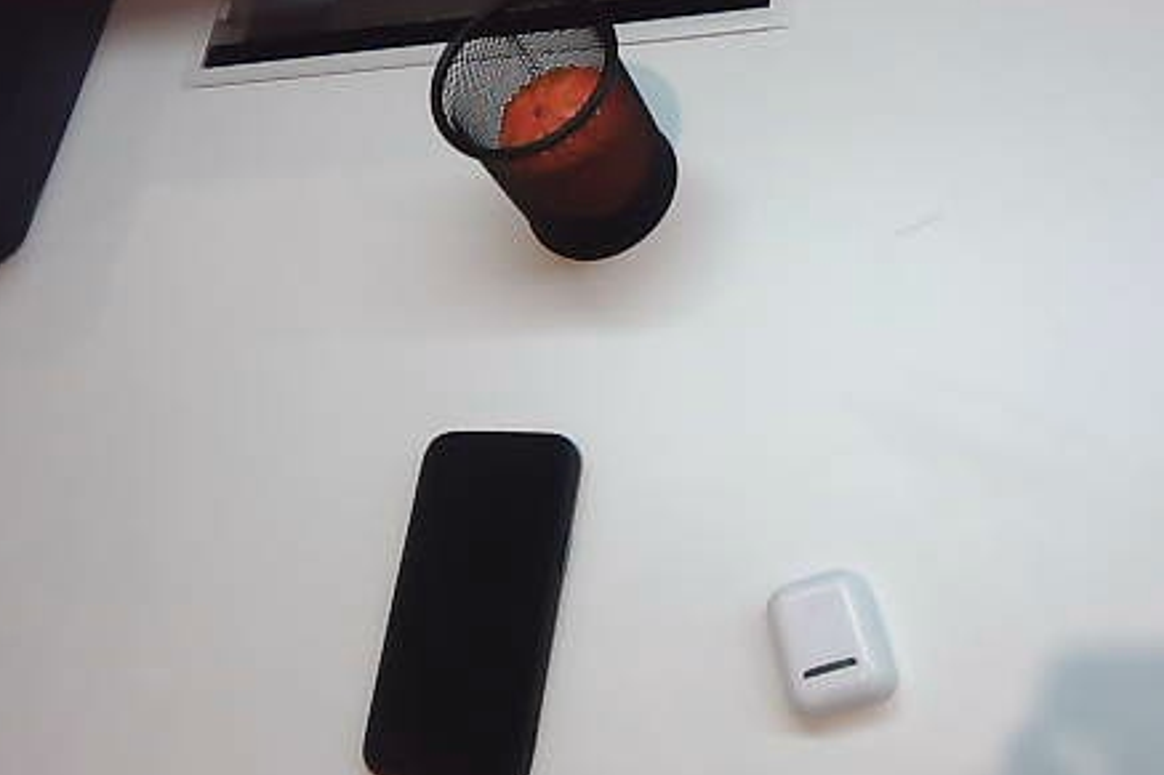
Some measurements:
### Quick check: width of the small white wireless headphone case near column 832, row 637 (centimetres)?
4.3

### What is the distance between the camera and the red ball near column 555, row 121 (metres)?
0.557

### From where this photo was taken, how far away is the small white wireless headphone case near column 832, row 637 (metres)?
0.478

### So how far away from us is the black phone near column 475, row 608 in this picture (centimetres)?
55.0

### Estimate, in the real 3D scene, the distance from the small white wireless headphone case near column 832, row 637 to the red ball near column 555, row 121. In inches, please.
10.4

